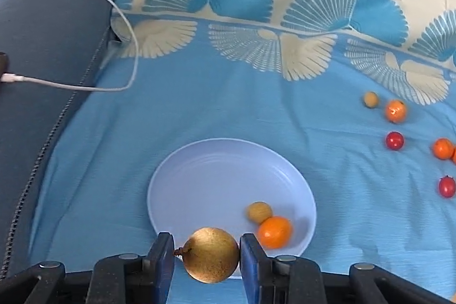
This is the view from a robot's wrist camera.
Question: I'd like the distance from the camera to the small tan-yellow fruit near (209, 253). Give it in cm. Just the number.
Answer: 13.8

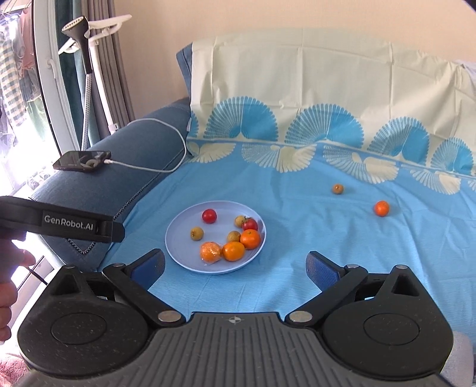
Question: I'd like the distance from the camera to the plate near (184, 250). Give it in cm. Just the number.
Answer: 41.4

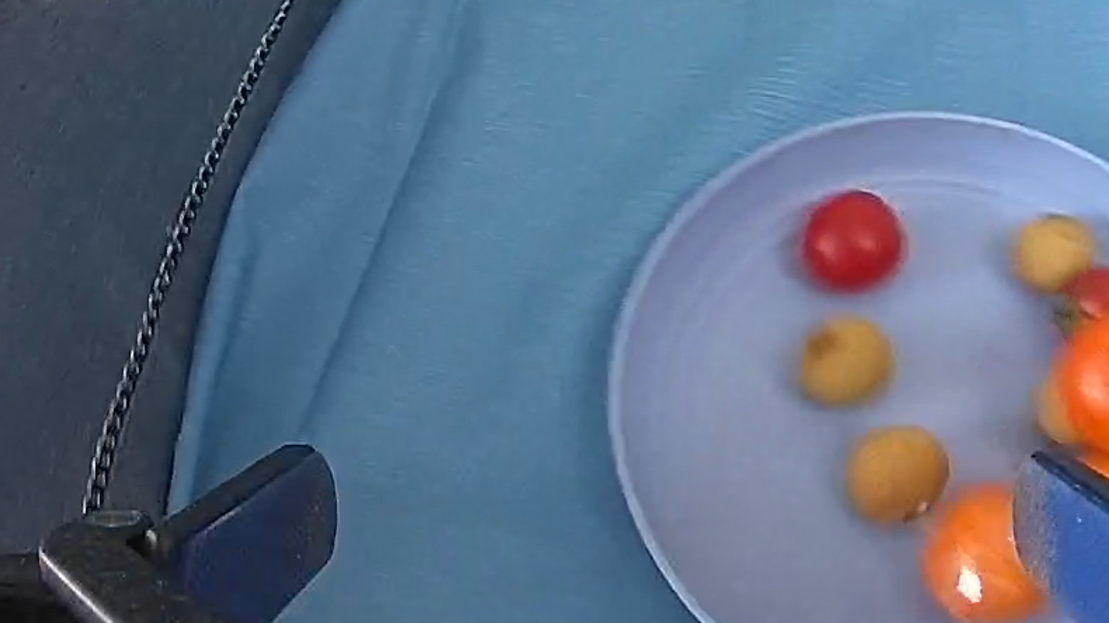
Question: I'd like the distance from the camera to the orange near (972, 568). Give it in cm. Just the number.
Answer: 24.3

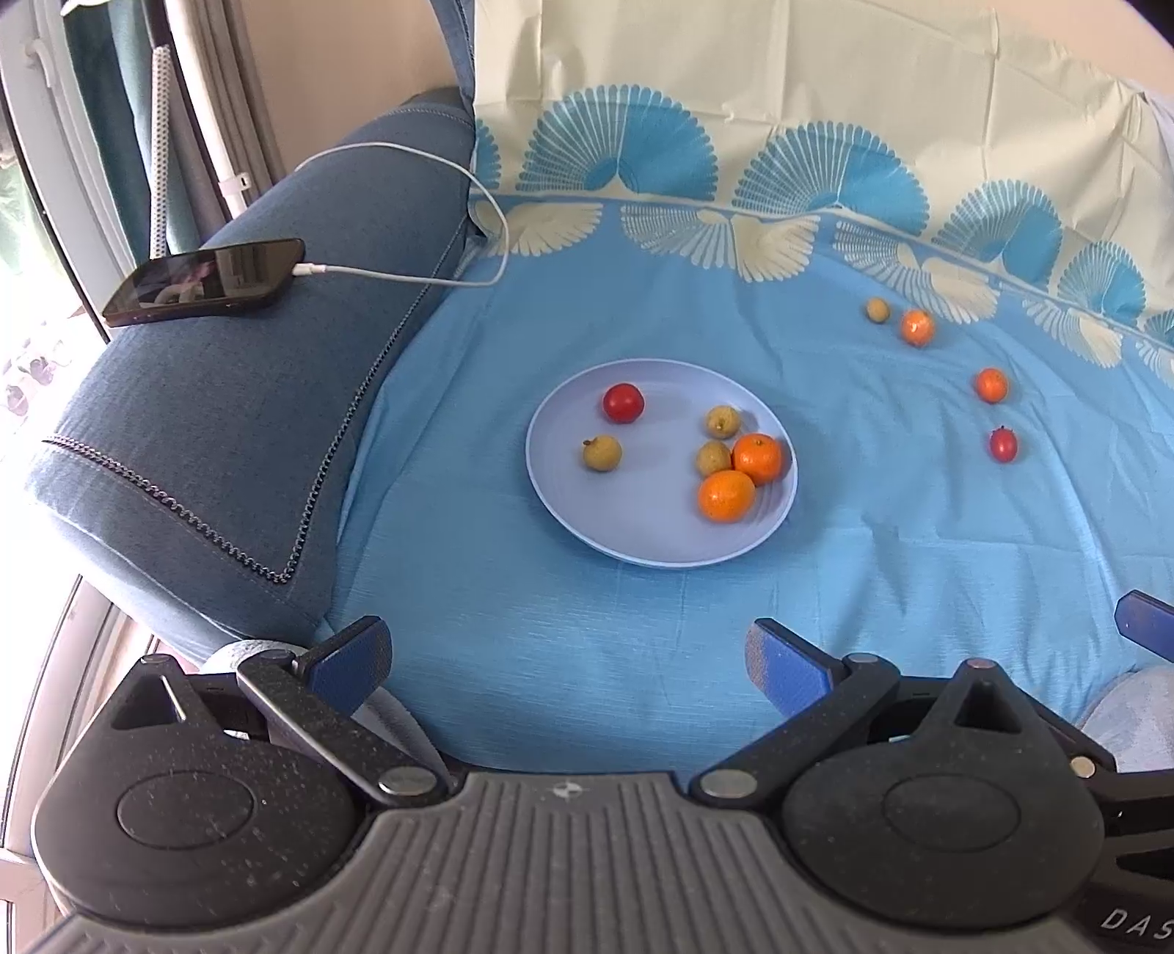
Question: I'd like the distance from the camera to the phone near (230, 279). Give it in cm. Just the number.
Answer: 29.5

